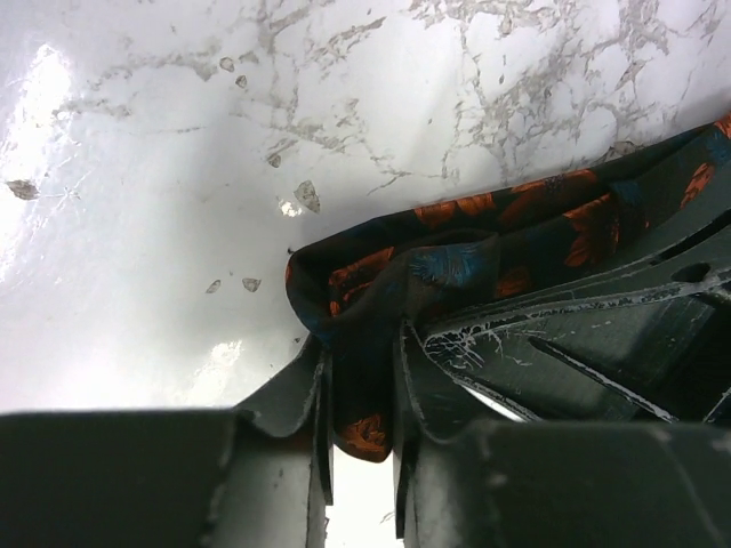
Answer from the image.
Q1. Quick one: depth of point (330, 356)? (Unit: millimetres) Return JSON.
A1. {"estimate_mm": 115}

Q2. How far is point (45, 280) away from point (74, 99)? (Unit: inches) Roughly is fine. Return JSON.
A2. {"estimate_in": 2}

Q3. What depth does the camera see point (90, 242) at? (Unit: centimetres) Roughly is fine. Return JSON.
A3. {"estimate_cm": 12}

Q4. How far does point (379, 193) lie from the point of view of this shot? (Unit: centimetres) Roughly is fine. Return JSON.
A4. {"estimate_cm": 15}

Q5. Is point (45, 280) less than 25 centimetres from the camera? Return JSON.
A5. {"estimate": true}

